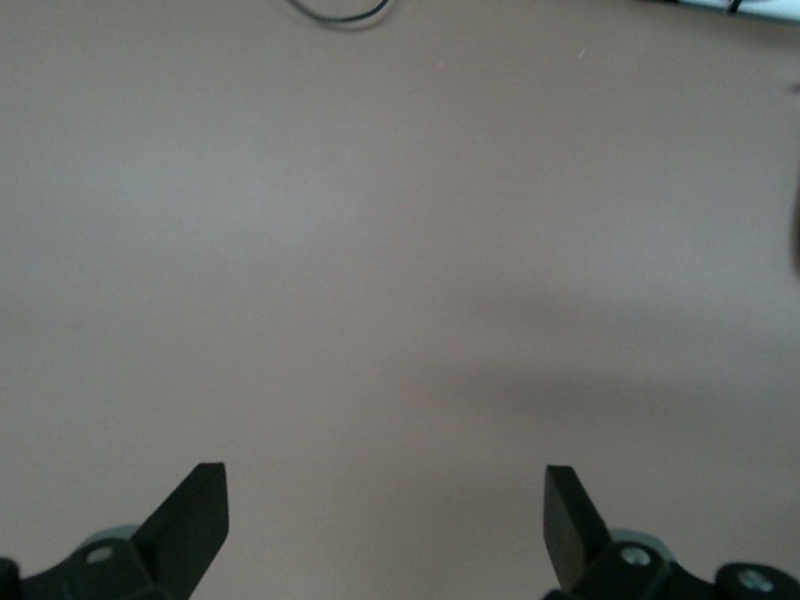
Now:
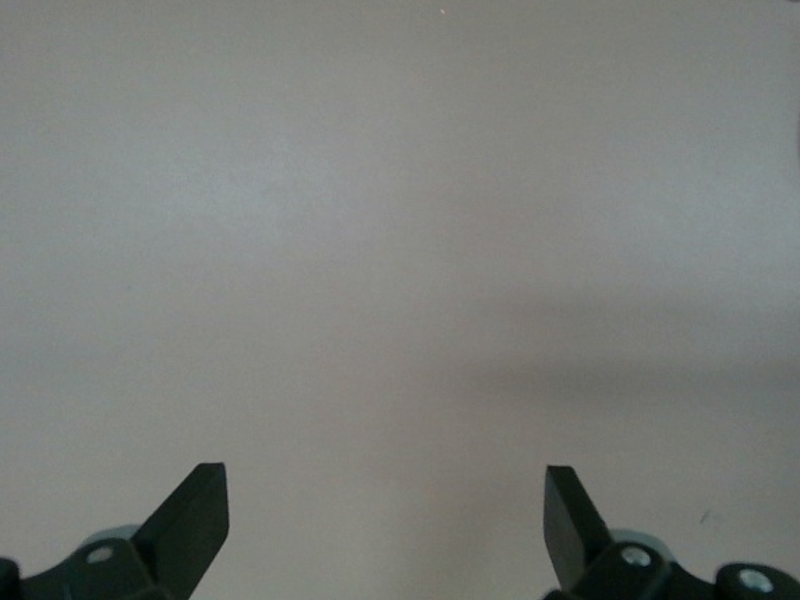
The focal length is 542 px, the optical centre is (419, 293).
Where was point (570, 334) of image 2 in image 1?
[543, 409]
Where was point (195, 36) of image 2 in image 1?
[177, 65]
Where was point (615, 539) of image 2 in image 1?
on the gripper
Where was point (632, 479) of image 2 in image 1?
hidden
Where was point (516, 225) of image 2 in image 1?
[496, 293]
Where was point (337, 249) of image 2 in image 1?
[308, 301]
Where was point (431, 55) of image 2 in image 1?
[424, 109]
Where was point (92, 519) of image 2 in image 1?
hidden
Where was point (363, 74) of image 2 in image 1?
[350, 122]
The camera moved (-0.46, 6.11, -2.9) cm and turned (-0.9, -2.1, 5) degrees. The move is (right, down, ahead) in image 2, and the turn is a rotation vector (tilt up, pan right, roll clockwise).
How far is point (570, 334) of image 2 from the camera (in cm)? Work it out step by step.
In image 1: (543, 409)
Lens distortion: small
With the camera's turn undone = (543, 409) rotated by (0.9, 2.1, -5) degrees = (573, 389)
Parallax in y = 389 − 334 = 55 px
Pixels from centre = 389 − 293 = 96 px
Depth = (focal length × move down − pixels from centre × move ahead) / parallax = (542 × 6.11 − 96 × (-2.9)) / 55 = (3311.62 − (-278.4)) / 55 = 3590.02 / 55 = 65.3 cm
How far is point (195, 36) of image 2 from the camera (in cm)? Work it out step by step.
In image 1: (177, 65)
Lens distortion: small
With the camera's turn undone = (177, 65) rotated by (0.9, 2.1, -5) degrees = (180, 80)
Parallax in y = 80 − 36 = 44 px
Pixels from centre = 80 − 293 = -213 px
Depth = (focal length × move down − pixels from centre × move ahead) / parallax = (542 × 6.11 − (-213) × (-2.9)) / 44 = (3311.62 − 617.7) / 44 = 2693.92 / 44 = 61.2 cm
